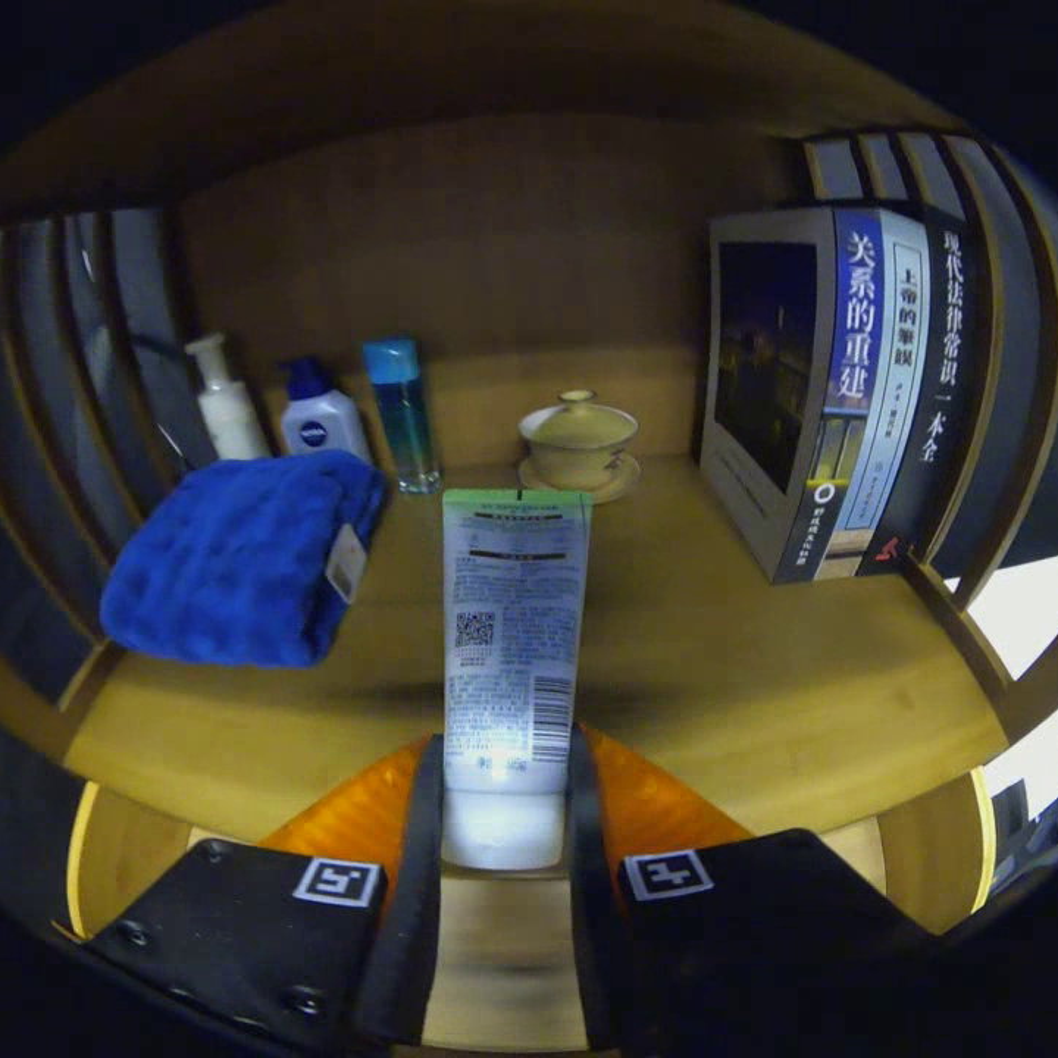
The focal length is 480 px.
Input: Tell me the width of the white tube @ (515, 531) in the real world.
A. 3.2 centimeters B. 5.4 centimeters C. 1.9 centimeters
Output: A
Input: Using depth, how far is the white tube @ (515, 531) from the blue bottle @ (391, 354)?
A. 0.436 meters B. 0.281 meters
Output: B
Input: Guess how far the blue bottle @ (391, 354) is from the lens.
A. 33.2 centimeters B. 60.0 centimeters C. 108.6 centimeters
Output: A
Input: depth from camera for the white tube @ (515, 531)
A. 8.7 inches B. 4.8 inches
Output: B
